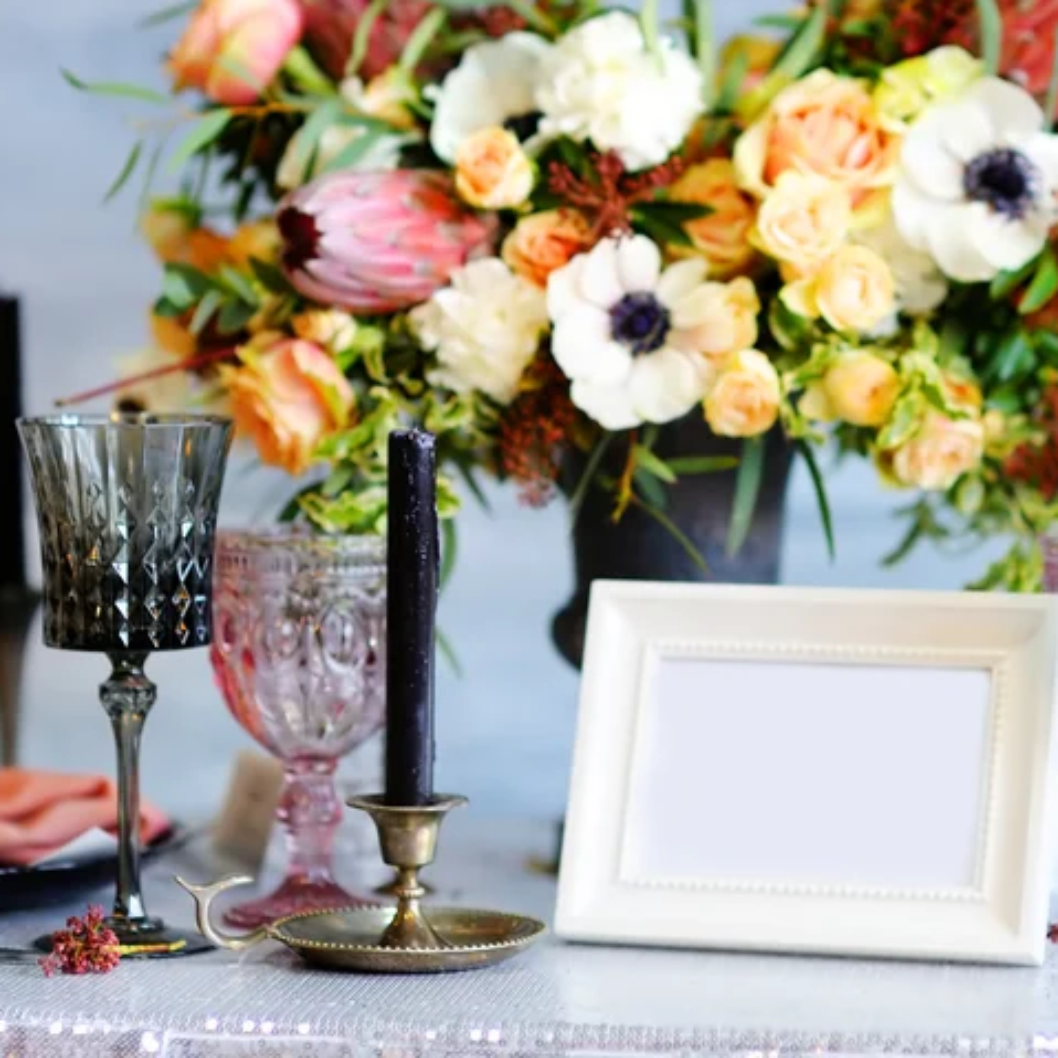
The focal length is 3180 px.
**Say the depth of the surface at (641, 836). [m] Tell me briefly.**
1.3 metres from the camera.

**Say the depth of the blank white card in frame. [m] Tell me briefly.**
1.3 metres from the camera.

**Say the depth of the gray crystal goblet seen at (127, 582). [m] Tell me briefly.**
1.3 metres from the camera.

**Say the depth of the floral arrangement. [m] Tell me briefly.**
1.4 metres from the camera.

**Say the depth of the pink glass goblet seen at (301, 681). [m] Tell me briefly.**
1.4 metres from the camera.

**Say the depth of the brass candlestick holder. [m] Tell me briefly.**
1.3 metres from the camera.

